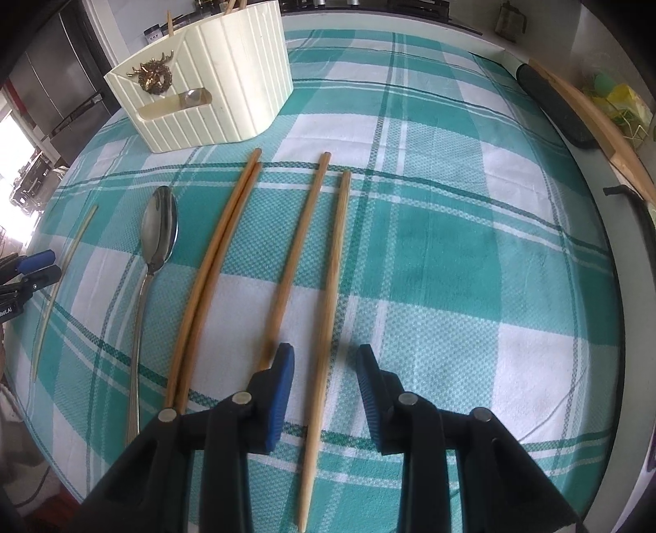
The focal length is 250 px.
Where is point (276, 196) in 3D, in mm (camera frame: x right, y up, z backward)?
(-34, 62, -170)

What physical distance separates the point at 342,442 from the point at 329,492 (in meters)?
0.032

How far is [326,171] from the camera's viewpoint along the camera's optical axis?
0.175m

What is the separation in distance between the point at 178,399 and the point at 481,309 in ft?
0.622

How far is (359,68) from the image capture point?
0.250m

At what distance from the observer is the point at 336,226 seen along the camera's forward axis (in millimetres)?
155

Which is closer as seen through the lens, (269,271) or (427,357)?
(427,357)

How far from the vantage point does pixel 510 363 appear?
0.116 metres

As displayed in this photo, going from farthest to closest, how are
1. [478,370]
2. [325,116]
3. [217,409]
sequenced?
[325,116], [478,370], [217,409]

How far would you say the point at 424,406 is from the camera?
0.237 ft

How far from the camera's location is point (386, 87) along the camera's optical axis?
22.3 cm

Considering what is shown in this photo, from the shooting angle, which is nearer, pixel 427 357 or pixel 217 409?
pixel 217 409

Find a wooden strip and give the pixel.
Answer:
(574, 107)

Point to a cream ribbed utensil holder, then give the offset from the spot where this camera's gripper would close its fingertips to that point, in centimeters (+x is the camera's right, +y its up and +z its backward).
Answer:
(205, 85), offset (-9.5, 19.3, -0.7)

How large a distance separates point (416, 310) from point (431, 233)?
0.175ft

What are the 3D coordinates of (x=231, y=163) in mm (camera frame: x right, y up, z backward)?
(-79, 104, -190)

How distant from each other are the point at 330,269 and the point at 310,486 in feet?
0.408

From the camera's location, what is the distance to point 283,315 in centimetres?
13.8

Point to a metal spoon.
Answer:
(153, 246)

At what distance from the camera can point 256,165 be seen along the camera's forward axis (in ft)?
0.592
